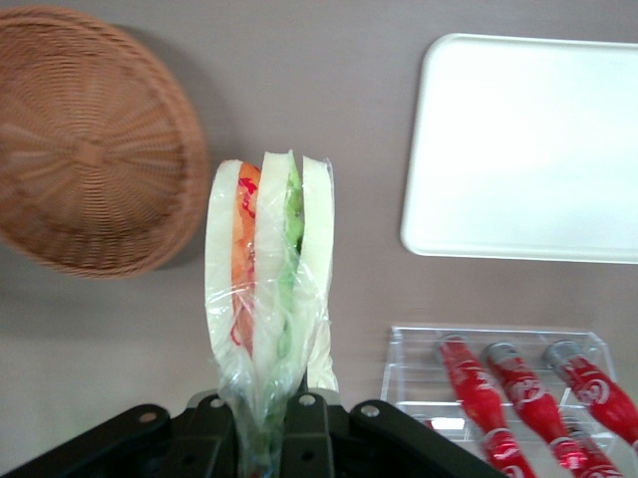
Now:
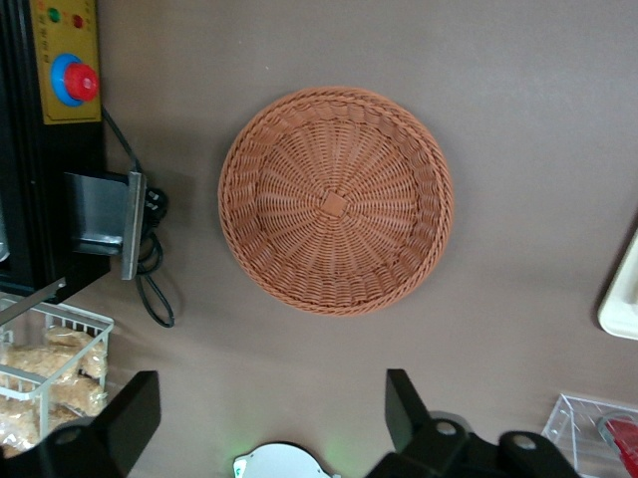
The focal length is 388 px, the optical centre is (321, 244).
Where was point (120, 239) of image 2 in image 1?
out of view
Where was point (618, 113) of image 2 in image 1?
[361, 12]
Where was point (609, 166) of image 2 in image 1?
[369, 73]
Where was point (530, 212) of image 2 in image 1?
[306, 134]
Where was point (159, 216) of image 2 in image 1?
out of view
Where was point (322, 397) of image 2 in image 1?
[156, 372]
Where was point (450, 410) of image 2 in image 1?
hidden
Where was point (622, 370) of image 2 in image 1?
[442, 290]
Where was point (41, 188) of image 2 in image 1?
out of view
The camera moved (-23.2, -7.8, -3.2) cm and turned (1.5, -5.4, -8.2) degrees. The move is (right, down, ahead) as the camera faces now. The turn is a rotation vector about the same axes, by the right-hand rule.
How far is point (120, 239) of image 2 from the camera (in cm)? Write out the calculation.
In image 1: out of view, so can't triangulate
Depth by eye ≈ 53.6 cm
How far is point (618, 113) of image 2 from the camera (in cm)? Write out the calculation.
In image 1: (361, 12)
Lens distortion: small
Without the rotation = (361, 12) rotated by (-1.5, 5.4, 8.2) degrees = (430, 32)
Disparity in x = 430 - 618 = -188 px
Pixels from centre = 430 - 321 = 109 px
Depth = (focal length * move right - pixels from centre * move ahead) / disparity = (388 * (-23.2) - 109 * (-3.2)) / (-188) = (-9001.6 - (-348.8)) / (-188) = -8652.8 / (-188) = 46.0 cm
